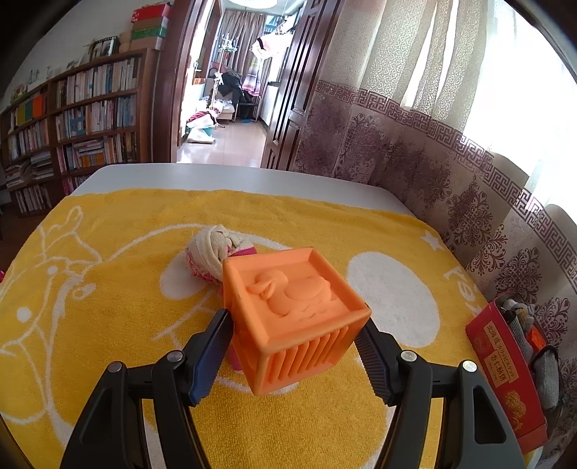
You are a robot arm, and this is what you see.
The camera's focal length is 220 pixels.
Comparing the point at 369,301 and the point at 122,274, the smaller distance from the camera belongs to the point at 122,274.
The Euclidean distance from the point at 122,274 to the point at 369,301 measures 27.4 cm.
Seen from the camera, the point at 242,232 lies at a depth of 28.0 cm.
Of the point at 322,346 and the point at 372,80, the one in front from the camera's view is the point at 322,346.
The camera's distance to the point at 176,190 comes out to 31.8 cm.
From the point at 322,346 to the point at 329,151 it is 78.2 cm.
